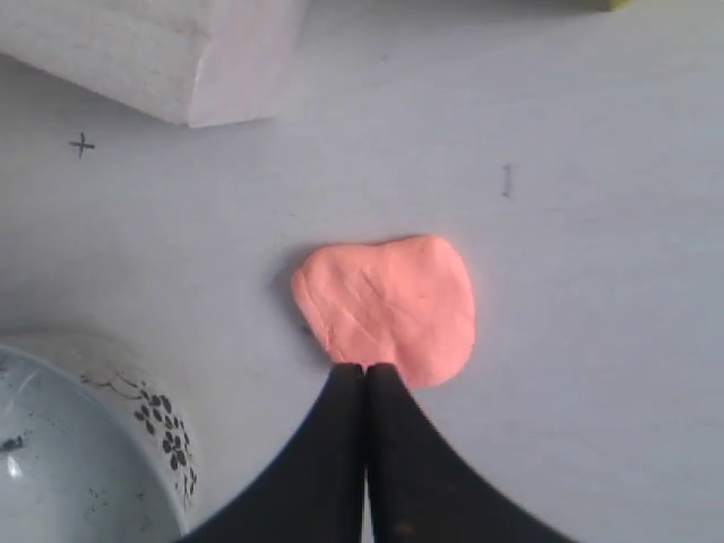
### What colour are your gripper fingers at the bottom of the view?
Black

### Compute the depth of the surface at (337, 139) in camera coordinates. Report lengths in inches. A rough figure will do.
I'd estimate 8 inches.

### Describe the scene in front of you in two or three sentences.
A flat, soft-looking pinkish-orange piece lies on a pale grey surface, just ahead of the dark gripper fingers. A white container with a dark printed pattern sits at the lower left, and part of a pale block-like object is at the upper left. A bit of something yellow shows at the top edge, and there are small dark marks on the surface.

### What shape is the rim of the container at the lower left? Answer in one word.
Round

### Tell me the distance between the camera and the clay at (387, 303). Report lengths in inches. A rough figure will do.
The clay at (387, 303) sits about 7 inches away.

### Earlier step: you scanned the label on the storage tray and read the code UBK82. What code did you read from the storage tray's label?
UBK82

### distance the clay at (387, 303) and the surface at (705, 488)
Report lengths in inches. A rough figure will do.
About 5 inches apart.

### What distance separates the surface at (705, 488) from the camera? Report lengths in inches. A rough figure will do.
7 inches from the camera.

